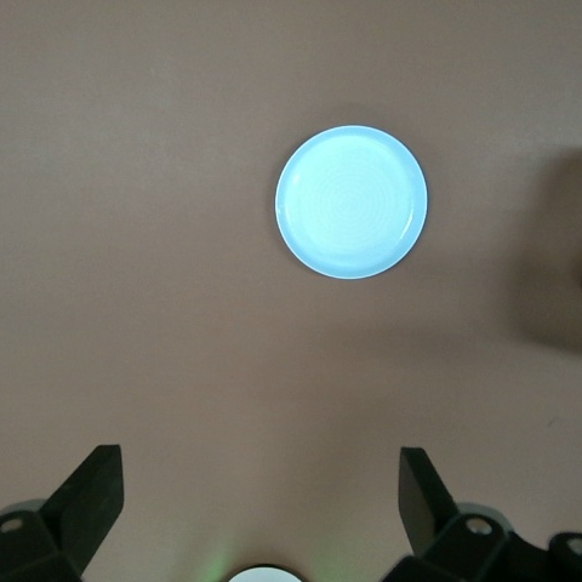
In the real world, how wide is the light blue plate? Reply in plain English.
Looks like 7.3 inches.
